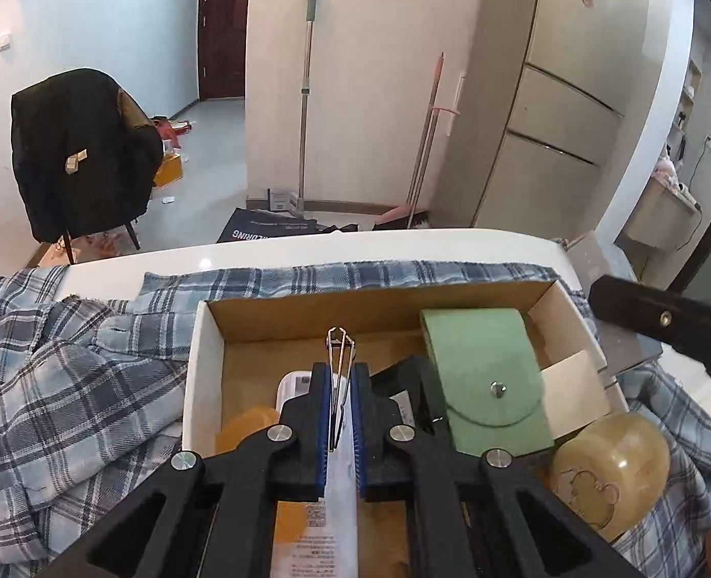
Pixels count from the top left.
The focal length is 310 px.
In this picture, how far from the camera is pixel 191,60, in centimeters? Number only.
258.4
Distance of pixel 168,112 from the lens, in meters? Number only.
2.428
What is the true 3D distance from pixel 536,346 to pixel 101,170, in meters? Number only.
1.255
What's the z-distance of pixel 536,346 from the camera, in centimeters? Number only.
20.7
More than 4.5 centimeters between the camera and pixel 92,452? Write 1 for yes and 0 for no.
1
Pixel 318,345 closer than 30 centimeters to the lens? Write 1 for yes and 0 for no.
1
